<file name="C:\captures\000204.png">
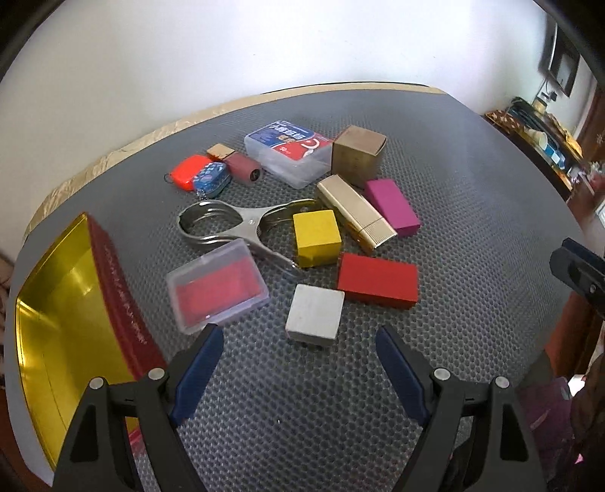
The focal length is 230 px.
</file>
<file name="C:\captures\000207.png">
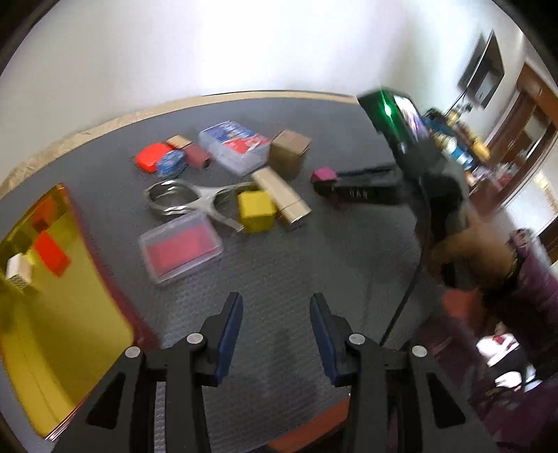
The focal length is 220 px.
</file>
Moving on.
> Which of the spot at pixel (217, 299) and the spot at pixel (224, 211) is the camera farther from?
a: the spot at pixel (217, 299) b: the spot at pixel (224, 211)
b
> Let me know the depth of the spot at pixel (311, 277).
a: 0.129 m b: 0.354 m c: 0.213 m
c
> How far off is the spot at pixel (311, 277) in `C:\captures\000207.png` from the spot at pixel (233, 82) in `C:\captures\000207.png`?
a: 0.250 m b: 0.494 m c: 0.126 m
b
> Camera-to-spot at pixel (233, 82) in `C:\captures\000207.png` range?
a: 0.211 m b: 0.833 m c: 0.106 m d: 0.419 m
d
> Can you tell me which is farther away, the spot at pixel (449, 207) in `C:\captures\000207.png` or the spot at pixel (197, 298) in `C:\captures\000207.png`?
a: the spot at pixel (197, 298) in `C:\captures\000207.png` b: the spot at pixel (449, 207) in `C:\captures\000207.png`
a
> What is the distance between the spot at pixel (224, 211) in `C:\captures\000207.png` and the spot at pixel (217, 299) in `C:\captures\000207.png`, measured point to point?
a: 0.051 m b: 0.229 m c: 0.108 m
c
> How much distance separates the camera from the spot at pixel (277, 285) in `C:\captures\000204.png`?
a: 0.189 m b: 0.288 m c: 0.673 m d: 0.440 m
a
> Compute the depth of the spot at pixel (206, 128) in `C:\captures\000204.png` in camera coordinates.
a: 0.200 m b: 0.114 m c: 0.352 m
c
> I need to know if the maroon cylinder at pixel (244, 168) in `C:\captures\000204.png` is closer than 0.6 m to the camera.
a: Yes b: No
a
